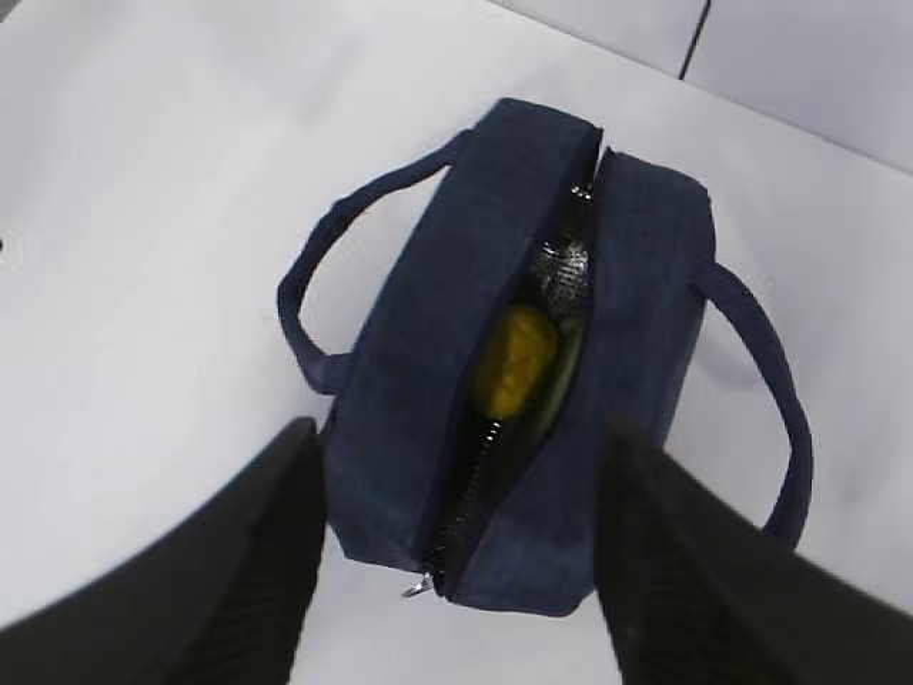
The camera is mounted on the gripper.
How far does the hand need to go straight ahead to be even with the lemon at (514, 357)? 233 mm
What's the sideways correction so the jaws line up with the lemon at (514, 357)? right 37 mm
